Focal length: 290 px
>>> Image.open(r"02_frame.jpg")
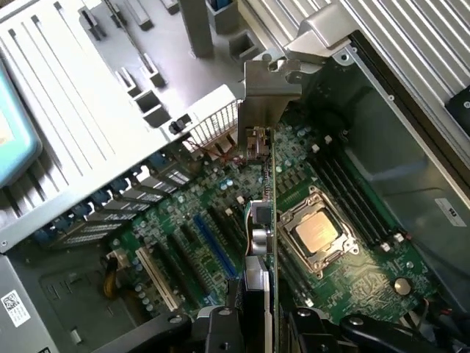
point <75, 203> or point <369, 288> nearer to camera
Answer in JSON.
{"estimate": "point <75, 203>"}
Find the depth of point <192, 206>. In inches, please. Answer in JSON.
{"estimate_in": 15}
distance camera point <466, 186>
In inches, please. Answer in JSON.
{"estimate_in": 9}
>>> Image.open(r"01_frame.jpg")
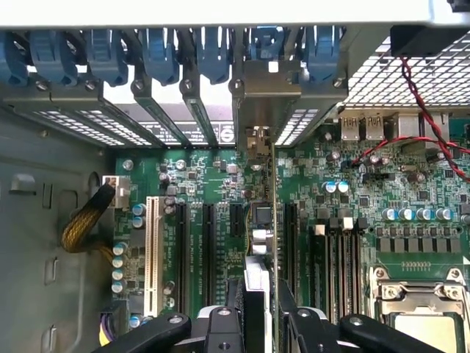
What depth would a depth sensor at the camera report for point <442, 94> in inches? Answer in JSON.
{"estimate_in": 7}
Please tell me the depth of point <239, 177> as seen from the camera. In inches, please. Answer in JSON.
{"estimate_in": 9}
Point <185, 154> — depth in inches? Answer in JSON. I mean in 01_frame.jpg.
{"estimate_in": 9}
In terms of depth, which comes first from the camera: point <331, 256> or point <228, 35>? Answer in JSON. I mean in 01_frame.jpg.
{"estimate": "point <228, 35>"}
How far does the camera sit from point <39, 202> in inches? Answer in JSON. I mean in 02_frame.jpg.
{"estimate_in": 16}
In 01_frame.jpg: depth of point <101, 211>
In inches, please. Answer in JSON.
{"estimate_in": 6}
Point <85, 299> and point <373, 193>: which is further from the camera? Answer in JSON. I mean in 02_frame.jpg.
{"estimate": "point <373, 193>"}
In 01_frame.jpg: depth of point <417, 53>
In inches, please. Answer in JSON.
{"estimate_in": 4}
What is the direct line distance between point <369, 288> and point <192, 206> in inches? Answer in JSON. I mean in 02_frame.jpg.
{"estimate_in": 10}
